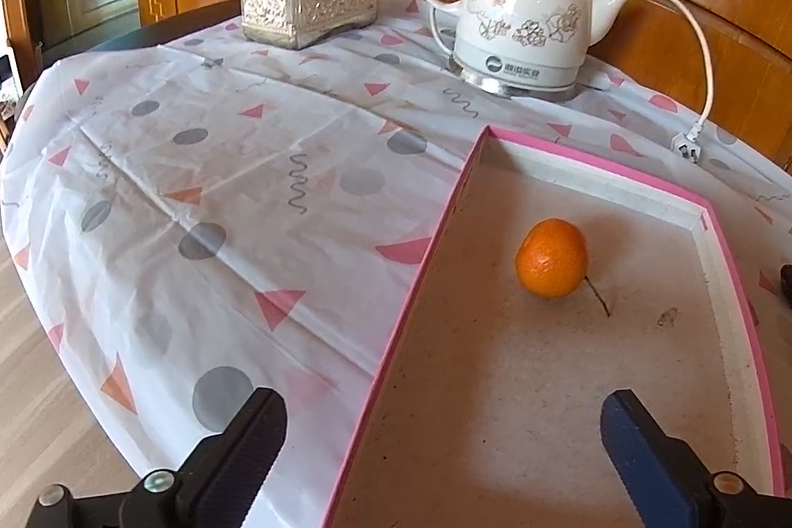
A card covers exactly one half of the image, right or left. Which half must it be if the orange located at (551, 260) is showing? left
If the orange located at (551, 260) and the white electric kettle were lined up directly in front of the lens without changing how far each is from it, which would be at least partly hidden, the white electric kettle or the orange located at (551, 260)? the white electric kettle
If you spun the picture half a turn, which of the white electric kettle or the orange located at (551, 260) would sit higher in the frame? the orange
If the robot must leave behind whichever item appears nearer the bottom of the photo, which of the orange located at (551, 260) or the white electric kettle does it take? the white electric kettle
